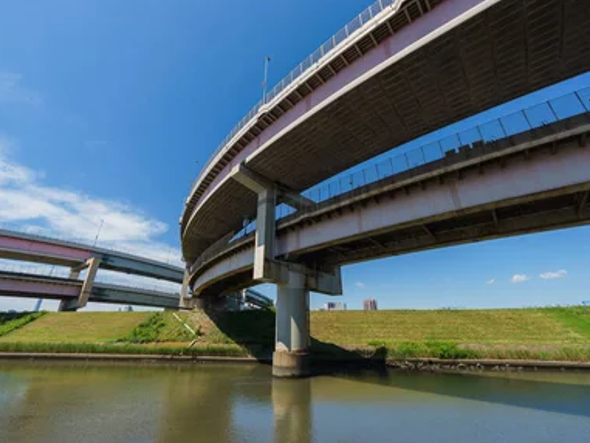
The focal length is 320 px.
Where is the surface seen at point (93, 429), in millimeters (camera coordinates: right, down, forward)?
(-5996, 6109, 10001)

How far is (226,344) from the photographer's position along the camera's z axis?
30.3 metres

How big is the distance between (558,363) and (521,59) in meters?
21.5

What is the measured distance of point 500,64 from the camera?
1287 cm

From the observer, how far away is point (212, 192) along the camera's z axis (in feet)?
81.9

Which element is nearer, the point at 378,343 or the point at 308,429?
the point at 308,429

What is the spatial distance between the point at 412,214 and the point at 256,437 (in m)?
11.5

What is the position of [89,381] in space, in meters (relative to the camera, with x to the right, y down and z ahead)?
(-11.34, 8.66, 18.26)

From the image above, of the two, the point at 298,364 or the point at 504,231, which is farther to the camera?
the point at 298,364

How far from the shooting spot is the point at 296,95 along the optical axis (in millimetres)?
16900

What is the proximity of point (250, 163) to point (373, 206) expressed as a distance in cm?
844

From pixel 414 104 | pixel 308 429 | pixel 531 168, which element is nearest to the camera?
pixel 308 429

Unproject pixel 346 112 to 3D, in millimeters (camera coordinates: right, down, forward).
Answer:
(2629, -5714, 15932)

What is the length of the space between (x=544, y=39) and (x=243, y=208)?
2277 centimetres

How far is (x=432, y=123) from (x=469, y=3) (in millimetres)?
6398

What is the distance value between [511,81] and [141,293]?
62.1 meters

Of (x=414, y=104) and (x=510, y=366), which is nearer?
(x=414, y=104)

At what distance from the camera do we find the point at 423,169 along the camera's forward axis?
15.1 m

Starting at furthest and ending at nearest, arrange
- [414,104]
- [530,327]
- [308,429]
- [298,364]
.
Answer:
[530,327] → [298,364] → [414,104] → [308,429]

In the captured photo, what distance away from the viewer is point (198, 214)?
29.7 metres

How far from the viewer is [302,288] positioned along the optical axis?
22.6m

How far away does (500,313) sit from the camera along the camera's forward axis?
3439 cm

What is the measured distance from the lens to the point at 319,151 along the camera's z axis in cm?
1943
